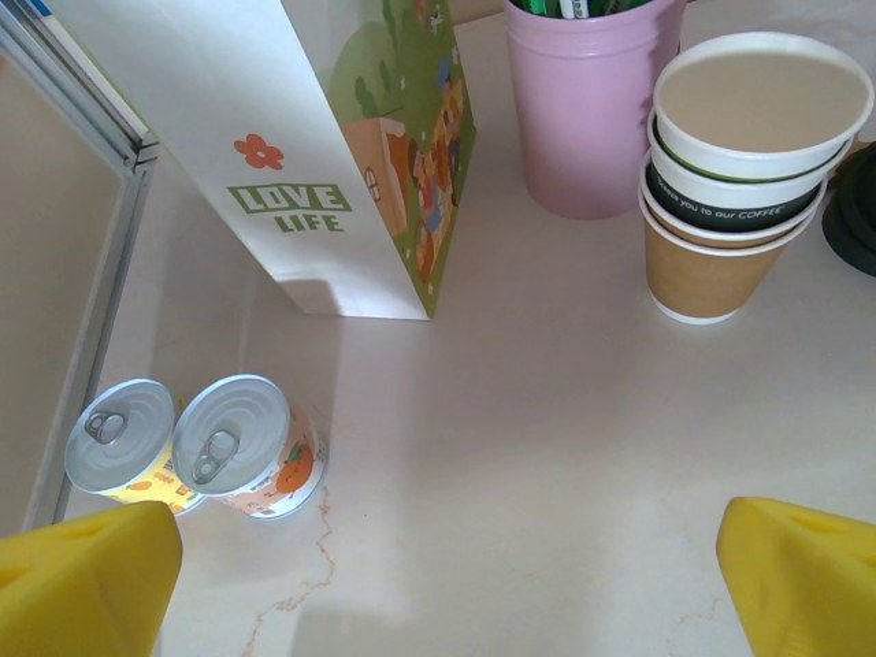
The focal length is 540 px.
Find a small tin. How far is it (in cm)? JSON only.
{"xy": [248, 451], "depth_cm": 30.8}
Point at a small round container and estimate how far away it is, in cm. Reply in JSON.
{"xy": [117, 457], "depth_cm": 32.4}
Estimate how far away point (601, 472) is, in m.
0.317
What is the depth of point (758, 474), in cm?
29.7
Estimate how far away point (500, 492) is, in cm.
32.4
